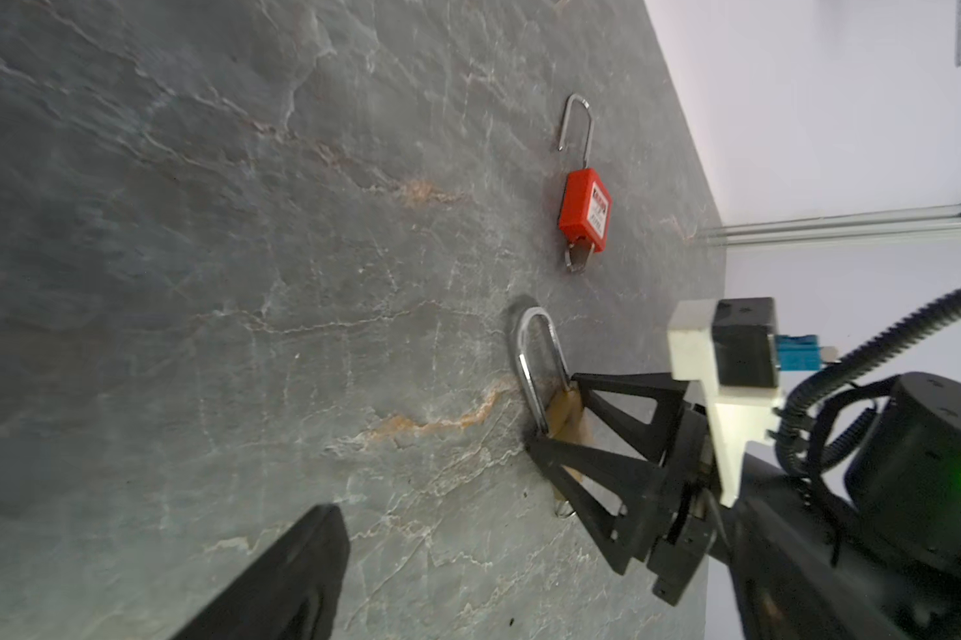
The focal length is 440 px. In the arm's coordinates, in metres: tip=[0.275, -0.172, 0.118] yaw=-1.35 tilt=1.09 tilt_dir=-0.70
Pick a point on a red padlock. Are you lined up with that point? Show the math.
Red padlock: at (585, 208)
Spot straight below the gripper: (271, 461)
Offset right in the image ≈ 0.191 m
Offset up in the image ≈ 0.119 m
Image right, in the arm's axes = (cos(yaw), sin(yaw)) = (cos(-1.35), sin(-1.35)) = (0.219, -0.976)
Image up, in the arm's axes = (-sin(yaw), cos(yaw)) = (0.976, 0.219)
Move = offset right × image right + offset up × image up = 0.191 × (0.219, -0.976) + 0.119 × (0.976, 0.219) = (0.158, -0.160) m
New position = tip + move = (0.275, -0.172) + (0.158, -0.160) = (0.433, -0.332) m
Distance to move = √(0.158² + (-0.160)²) = 0.225 m
Lined up (within 0.02 m)? 0.225 ≥ 0.02, so no
